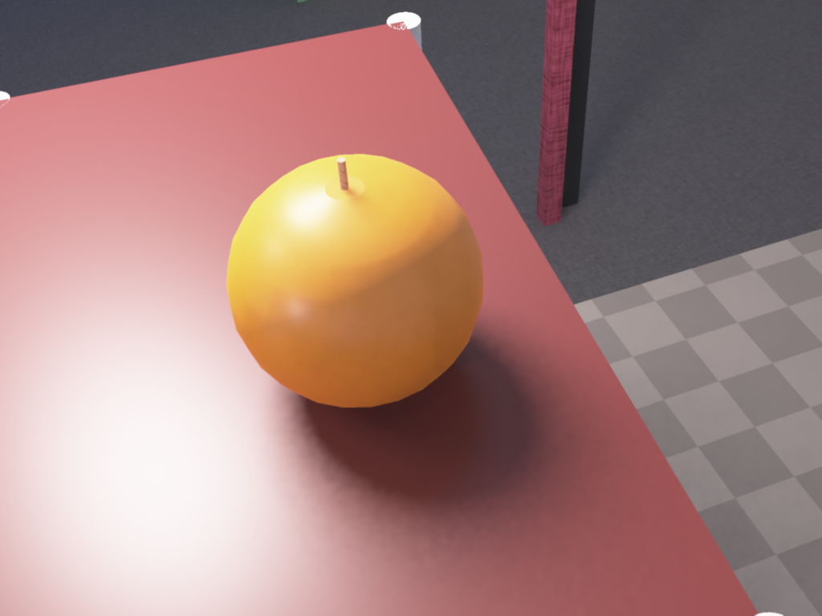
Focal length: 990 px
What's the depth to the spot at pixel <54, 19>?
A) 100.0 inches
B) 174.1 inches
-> A) 100.0 inches
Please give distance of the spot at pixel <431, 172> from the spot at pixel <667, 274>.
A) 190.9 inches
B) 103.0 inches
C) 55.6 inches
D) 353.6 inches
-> C) 55.6 inches
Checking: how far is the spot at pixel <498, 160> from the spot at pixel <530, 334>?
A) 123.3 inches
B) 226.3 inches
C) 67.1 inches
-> C) 67.1 inches
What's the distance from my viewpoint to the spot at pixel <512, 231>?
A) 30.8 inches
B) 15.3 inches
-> B) 15.3 inches
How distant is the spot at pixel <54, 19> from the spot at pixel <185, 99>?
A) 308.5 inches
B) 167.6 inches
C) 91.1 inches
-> C) 91.1 inches
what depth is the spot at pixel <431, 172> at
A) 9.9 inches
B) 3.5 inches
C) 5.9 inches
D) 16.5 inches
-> D) 16.5 inches
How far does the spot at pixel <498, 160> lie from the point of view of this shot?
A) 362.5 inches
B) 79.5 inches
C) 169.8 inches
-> B) 79.5 inches
